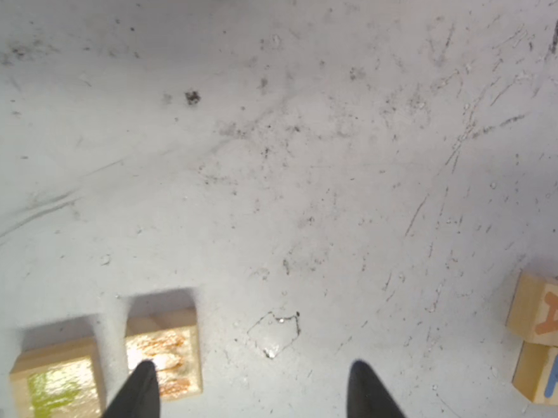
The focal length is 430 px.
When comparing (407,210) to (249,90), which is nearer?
(249,90)

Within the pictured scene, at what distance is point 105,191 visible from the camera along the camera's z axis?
0.174m

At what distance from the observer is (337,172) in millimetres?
199

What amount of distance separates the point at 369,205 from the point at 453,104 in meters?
0.062

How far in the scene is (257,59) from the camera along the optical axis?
17.6 cm

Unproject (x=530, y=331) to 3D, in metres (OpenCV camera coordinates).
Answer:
(0.127, 0.056, 0.233)

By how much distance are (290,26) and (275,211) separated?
77mm

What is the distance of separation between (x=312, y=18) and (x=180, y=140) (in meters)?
0.076

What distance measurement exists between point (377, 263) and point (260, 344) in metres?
0.066

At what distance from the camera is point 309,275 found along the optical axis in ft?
0.683

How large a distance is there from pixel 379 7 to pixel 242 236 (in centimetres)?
11.4

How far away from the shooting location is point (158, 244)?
0.185m

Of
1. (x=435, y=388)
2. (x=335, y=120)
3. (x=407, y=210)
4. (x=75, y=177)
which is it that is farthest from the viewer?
(x=435, y=388)

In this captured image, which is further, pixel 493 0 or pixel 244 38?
pixel 493 0

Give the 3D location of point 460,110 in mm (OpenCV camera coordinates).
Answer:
(88, -46, 208)

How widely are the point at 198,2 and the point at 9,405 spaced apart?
0.176m

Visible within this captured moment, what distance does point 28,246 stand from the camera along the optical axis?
17.2 centimetres

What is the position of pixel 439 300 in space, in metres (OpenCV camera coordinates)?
(0.082, 0.042, 0.232)

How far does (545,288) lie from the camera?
0.229 metres

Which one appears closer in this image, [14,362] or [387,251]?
[14,362]

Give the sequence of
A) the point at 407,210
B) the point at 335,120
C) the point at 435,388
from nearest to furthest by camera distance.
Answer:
the point at 335,120
the point at 407,210
the point at 435,388

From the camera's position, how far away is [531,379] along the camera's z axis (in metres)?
0.247

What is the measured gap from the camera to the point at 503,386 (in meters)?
0.257
